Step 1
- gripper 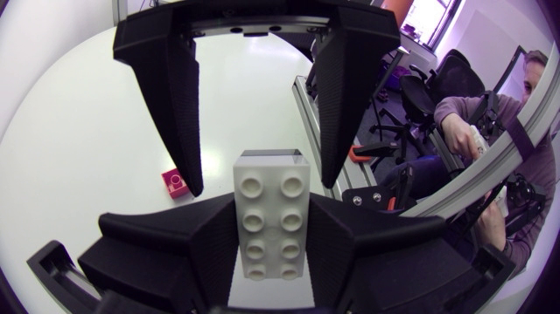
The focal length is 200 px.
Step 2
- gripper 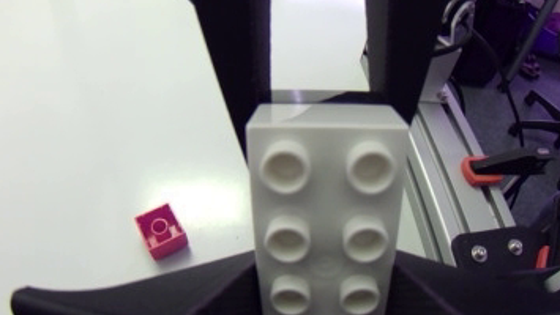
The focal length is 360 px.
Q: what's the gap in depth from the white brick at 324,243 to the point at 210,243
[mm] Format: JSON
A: {"result_mm": 195}
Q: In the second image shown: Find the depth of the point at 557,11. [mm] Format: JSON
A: {"result_mm": 1966}
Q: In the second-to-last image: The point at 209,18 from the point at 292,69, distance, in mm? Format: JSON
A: {"result_mm": 460}
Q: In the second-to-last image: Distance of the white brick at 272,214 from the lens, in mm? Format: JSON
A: {"result_mm": 82}
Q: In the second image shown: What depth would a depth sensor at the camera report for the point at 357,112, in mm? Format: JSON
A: {"result_mm": 86}
